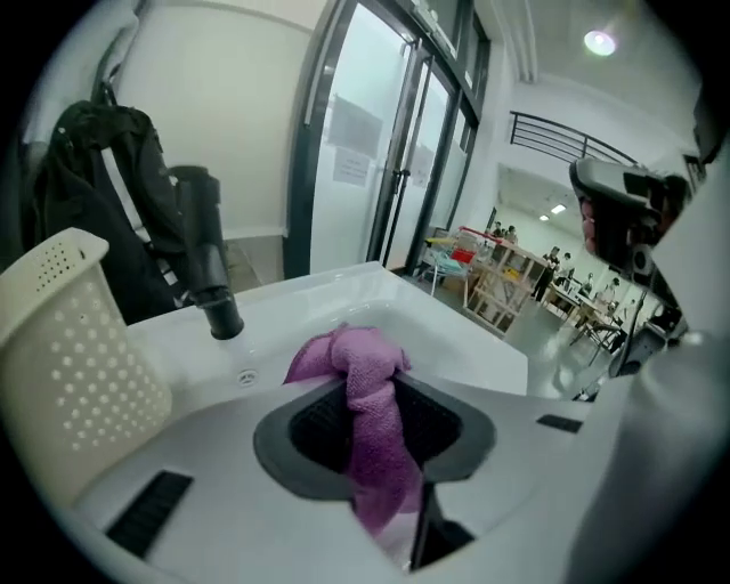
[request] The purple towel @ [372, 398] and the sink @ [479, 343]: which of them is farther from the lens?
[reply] the sink
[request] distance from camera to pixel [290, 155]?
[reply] 73 cm
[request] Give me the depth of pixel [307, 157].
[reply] 77 cm
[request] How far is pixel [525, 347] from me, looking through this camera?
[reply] 164 cm
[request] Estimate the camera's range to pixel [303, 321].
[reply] 24 cm
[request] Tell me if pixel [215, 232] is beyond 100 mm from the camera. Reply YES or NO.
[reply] YES
